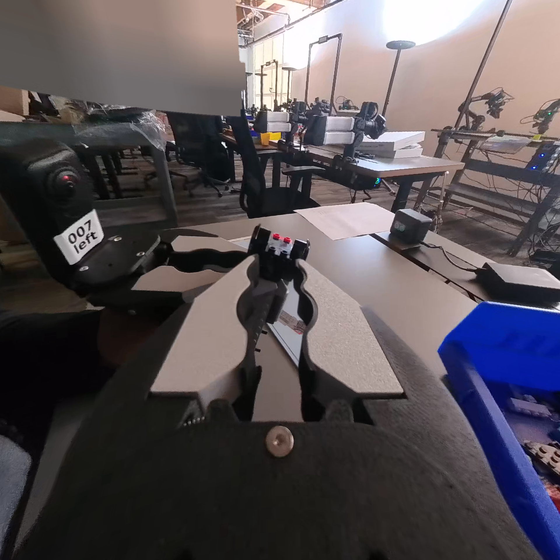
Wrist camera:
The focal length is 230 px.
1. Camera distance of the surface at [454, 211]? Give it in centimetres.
around 324.9 cm
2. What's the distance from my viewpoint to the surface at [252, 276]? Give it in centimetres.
around 12.1 cm
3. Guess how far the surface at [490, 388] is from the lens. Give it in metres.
around 0.268 m
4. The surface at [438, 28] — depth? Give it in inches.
around 122.9 in
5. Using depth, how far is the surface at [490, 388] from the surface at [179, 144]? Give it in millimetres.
around 3750 mm
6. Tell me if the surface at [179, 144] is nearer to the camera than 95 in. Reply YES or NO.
NO
